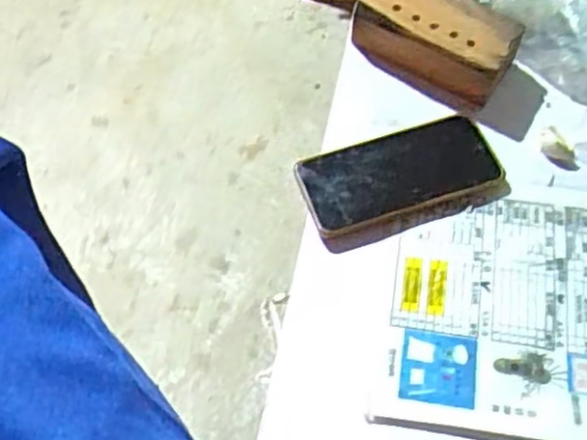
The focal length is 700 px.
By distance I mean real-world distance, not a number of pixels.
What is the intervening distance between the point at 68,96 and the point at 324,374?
1337 millimetres

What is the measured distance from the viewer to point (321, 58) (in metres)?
1.585

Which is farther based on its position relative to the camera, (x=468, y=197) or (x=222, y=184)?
(x=222, y=184)

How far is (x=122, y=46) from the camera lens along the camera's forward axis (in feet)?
5.287

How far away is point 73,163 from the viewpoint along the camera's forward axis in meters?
1.540

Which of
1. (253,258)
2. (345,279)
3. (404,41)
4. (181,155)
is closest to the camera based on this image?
(345,279)

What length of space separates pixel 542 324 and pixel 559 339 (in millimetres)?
16

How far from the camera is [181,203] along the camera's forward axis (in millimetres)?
1477

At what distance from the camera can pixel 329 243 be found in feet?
1.842

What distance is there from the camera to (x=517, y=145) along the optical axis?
0.592 meters

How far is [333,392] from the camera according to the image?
1.660 ft

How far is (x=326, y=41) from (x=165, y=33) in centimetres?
37.0

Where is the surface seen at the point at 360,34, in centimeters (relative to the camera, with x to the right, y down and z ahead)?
(6.1, -16.8, 63.3)

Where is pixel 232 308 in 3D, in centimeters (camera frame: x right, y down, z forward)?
(-11.6, 16.8, 133.4)

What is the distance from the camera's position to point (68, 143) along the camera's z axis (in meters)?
1.565

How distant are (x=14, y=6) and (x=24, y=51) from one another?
0.403ft

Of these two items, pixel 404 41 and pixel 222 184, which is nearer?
pixel 404 41

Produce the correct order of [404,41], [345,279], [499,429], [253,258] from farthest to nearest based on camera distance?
[253,258] > [404,41] > [345,279] > [499,429]

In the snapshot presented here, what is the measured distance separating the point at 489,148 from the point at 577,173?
0.074m

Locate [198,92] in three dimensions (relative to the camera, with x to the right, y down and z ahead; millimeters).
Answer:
(-212, -286, 1562)

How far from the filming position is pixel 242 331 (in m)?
1.326

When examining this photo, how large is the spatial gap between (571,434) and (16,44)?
1587 mm

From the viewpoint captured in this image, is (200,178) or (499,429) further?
(200,178)
